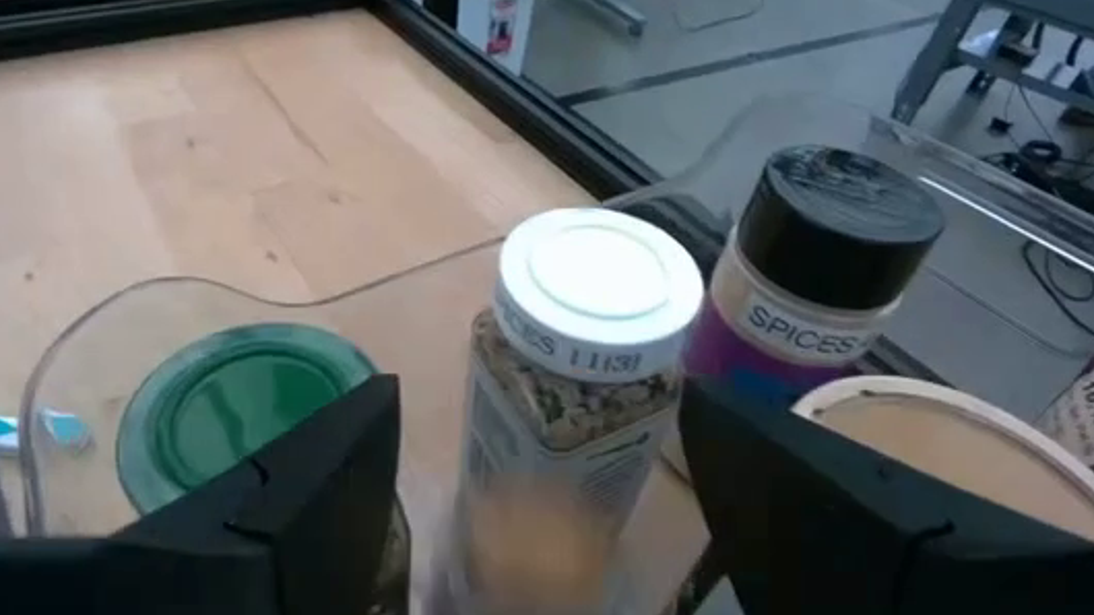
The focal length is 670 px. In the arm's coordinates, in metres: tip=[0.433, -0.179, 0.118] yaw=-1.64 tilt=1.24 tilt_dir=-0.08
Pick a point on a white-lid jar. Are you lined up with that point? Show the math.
White-lid jar: pixel (578, 391)
Where the gripper would land, going straight down: below the picture
Error right in the picture: about 0.012 m
Error up in the picture: about 0.021 m
Picture right, in the arm's axes = (cos(yaw), sin(yaw)) = (cos(-1.64), sin(-1.64)) = (-0.069, -0.998)
Picture up, in the arm's axes = (-sin(yaw), cos(yaw)) = (0.998, -0.069)
Move = error right * picture right + error up * picture up = 0.012 * (-0.069, -0.998) + 0.021 * (0.998, -0.069) = (0.020, -0.013) m
New position = tip + move = (0.433, -0.179) + (0.020, -0.013) = (0.453, -0.192) m
Length of the move = sqrt(0.020^2 + (-0.013)^2) = 0.024 m
Lined up (within 0.02 m)? 0.024 >= 0.02, so no
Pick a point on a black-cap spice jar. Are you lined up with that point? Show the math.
Black-cap spice jar: pixel (818, 267)
Where the gripper would land, going straight down: below the picture
Error right in the picture: about 0.075 m
Error up in the picture: about 0.057 m
Picture right, in the arm's axes = (cos(yaw), sin(yaw)) = (cos(-1.64), sin(-1.64)) = (-0.069, -0.998)
Picture up, in the arm's axes = (-sin(yaw), cos(yaw)) = (0.998, -0.069)
Move = error right * picture right + error up * picture up = 0.075 * (-0.069, -0.998) + 0.057 * (0.998, -0.069) = (0.052, -0.079) m
New position = tip + move = (0.433, -0.179) + (0.052, -0.079) = (0.485, -0.258) m
Length of the move = sqrt(0.052^2 + (-0.079)^2) = 0.095 m
Lined up (within 0.02 m)? 0.095 >= 0.02, so no
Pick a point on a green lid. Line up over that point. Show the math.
Green lid: pixel (223, 413)
Where the gripper would land, going straight down: below the picture
Error right in the picture: about -0.053 m
Error up in the picture: about 0.001 m
Picture right, in the arm's axes = (cos(yaw), sin(yaw)) = (cos(-1.64), sin(-1.64)) = (-0.069, -0.998)
Picture up, in the arm's axes = (-sin(yaw), cos(yaw)) = (0.998, -0.069)
Move = error right * picture right + error up * picture up = -0.053 * (-0.069, -0.998) + 0.001 * (0.998, -0.069) = (0.005, 0.053) m
New position = tip + move = (0.433, -0.179) + (0.005, 0.053) = (0.438, -0.126) m
Length of the move = sqrt(0.005^2 + 0.053^2) = 0.053 m
Lined up before the move (within 0.02 m)? 0.053 >= 0.02, so no
